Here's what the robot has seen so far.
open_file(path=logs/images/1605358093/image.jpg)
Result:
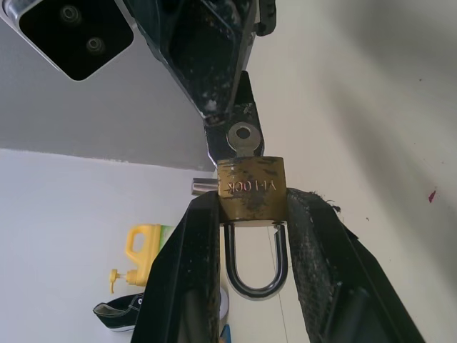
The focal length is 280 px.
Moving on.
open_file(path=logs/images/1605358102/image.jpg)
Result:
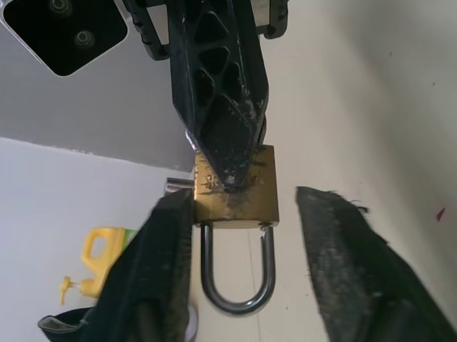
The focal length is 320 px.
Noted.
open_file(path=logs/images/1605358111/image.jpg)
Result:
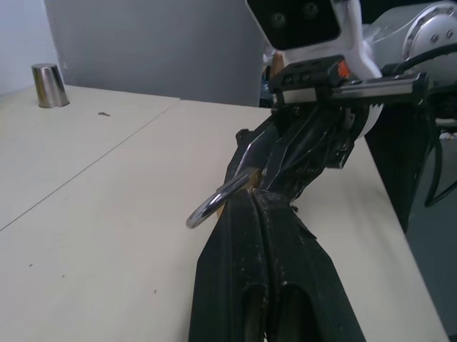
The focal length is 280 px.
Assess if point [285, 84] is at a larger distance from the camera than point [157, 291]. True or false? false
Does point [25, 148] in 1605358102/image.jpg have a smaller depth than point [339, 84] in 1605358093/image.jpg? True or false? false
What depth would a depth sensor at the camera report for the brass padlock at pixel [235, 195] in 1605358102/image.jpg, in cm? about 10.2 cm
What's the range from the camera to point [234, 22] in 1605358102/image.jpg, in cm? about 9.5 cm
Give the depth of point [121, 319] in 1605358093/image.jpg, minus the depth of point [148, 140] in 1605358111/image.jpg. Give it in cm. 14.2 cm
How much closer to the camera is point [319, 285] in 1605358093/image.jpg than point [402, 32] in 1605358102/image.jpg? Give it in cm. 13.7 cm
